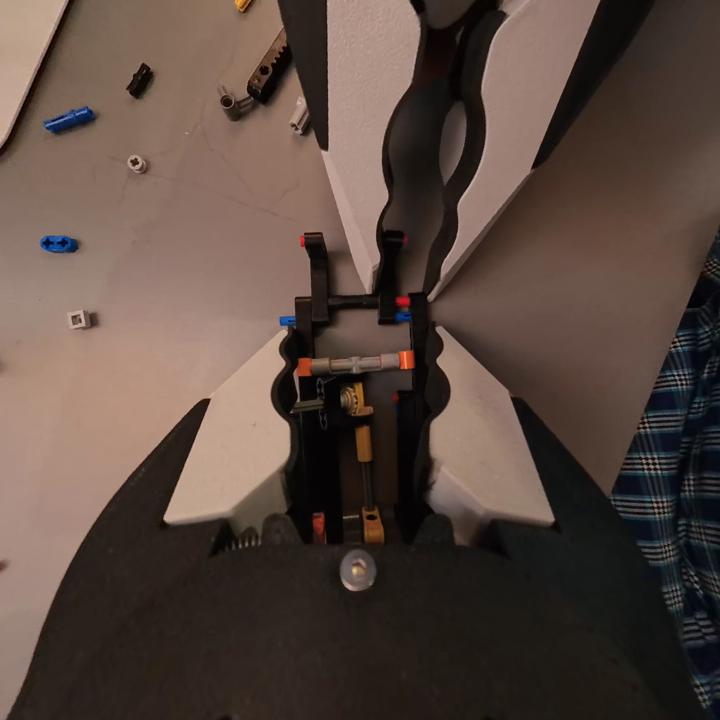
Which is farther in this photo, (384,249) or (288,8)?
(384,249)

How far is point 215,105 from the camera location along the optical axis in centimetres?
15.7

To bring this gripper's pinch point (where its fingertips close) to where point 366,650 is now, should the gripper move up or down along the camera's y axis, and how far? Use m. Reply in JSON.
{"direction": "down", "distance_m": 0.055}

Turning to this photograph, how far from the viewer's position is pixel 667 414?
152 millimetres

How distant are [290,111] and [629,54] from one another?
0.574 feet

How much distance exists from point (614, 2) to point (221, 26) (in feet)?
0.592

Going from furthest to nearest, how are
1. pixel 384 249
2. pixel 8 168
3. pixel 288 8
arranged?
1. pixel 8 168
2. pixel 384 249
3. pixel 288 8

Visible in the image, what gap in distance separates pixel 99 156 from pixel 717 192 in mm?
315

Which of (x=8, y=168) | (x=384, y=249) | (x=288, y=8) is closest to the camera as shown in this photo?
(x=288, y=8)

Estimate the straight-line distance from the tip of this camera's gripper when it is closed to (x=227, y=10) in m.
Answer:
0.181

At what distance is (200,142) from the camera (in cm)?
15.6

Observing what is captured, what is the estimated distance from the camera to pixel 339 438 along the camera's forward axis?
150 millimetres

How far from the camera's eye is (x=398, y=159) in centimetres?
15.4

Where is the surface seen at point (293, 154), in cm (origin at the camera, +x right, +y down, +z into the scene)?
(-3.4, -10.6, 15.6)

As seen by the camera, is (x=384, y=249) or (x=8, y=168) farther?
(x=8, y=168)

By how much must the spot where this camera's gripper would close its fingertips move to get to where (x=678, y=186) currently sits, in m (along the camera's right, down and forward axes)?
(0.160, -0.072, 0.000)

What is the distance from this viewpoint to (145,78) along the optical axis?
155 millimetres

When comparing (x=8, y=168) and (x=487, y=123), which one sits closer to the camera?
(x=487, y=123)

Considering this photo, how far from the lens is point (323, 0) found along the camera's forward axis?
0.075m

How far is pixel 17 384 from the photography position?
0.154 m

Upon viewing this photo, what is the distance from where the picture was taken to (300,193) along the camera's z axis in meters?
0.155

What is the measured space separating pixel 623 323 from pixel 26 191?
313mm

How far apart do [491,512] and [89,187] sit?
22.7 cm

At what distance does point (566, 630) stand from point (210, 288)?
0.562ft

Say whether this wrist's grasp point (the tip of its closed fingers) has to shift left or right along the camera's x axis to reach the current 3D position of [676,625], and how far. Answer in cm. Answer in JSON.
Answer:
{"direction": "right", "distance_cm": 14.8}

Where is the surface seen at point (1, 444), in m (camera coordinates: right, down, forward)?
(-0.183, 0.043, 0.154)

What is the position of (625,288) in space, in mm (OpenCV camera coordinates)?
(133, -36, 151)
